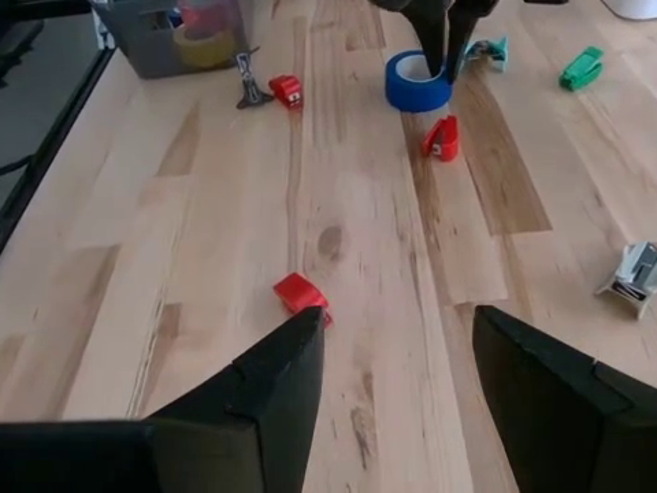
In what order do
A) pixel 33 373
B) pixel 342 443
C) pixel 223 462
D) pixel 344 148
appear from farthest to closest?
pixel 344 148 > pixel 33 373 > pixel 342 443 > pixel 223 462

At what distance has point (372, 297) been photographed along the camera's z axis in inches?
10.99

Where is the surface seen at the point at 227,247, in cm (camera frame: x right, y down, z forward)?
(-7.1, 0.0, 32.3)

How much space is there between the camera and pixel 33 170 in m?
0.41

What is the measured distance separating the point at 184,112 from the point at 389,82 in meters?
0.20

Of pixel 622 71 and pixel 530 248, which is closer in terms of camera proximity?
pixel 530 248

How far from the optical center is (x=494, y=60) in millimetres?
412

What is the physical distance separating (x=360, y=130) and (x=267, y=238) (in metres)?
0.14

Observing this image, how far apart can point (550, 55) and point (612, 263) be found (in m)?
0.26

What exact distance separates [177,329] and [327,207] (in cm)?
13.3

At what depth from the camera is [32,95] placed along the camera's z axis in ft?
1.63

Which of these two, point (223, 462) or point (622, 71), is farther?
point (622, 71)

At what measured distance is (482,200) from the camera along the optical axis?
12.48 inches

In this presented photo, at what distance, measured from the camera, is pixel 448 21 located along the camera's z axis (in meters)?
0.34

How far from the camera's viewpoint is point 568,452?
64 millimetres

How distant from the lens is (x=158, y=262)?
12.71 inches

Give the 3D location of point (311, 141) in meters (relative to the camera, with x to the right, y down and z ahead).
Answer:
(-0.014, -0.091, 0.385)

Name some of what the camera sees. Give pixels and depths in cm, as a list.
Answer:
- small silver stapler (639,271): 23.9 cm
